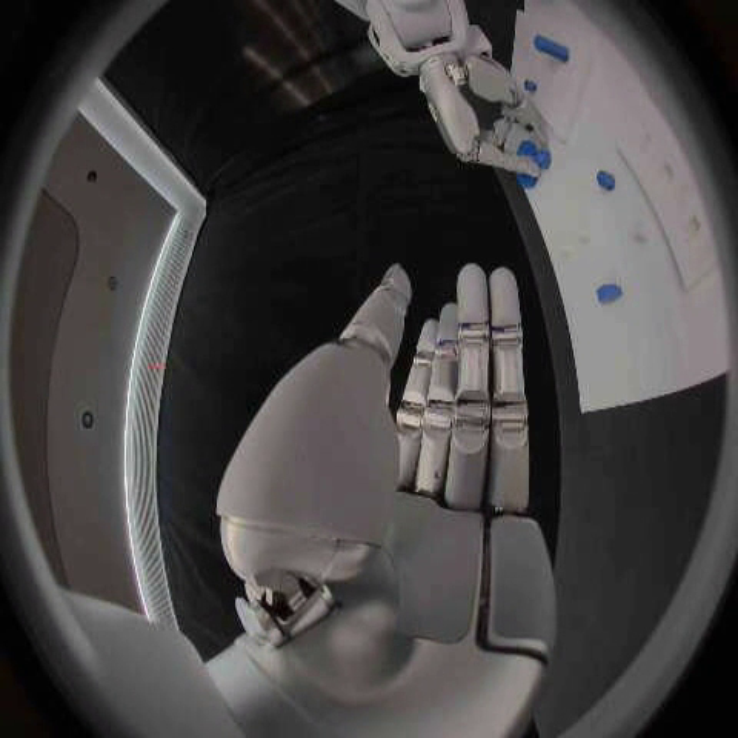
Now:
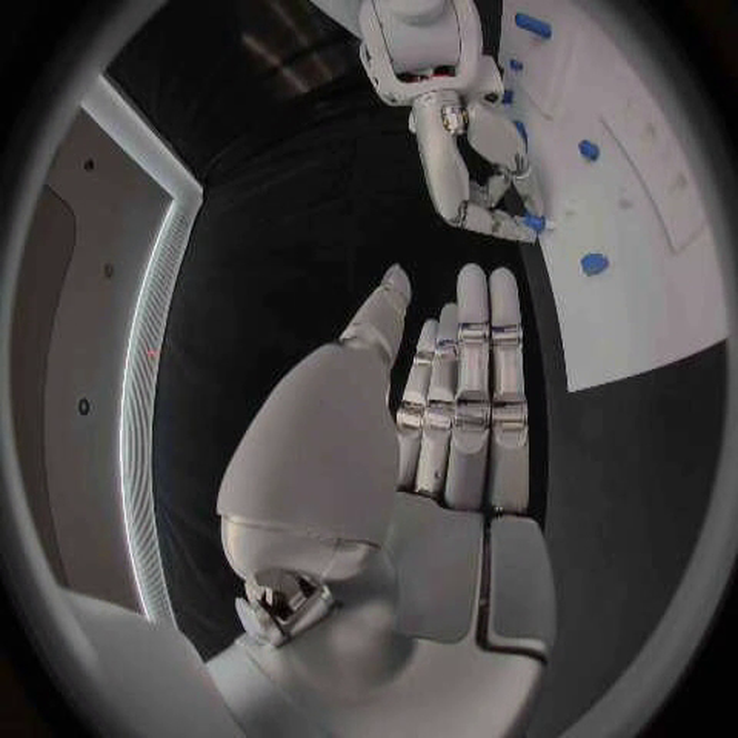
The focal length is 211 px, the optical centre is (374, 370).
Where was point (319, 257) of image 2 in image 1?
[324, 272]
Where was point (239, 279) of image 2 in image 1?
[243, 293]
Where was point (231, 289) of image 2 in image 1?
[235, 304]
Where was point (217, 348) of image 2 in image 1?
[222, 363]
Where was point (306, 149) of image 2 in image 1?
[309, 163]
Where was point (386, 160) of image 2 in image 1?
[390, 173]
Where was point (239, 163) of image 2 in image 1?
[241, 176]
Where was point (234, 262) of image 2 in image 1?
[238, 276]
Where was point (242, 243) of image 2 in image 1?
[246, 257]
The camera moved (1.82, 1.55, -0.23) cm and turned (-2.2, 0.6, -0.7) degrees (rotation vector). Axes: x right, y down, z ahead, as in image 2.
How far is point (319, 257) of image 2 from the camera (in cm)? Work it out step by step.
Match in image 1: (324, 272)
Lens distortion: too large to triangulate
Depth: about 79.1 cm
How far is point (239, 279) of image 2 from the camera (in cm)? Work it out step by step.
Match in image 1: (243, 293)
Lens distortion: too large to triangulate
Depth: about 86.1 cm
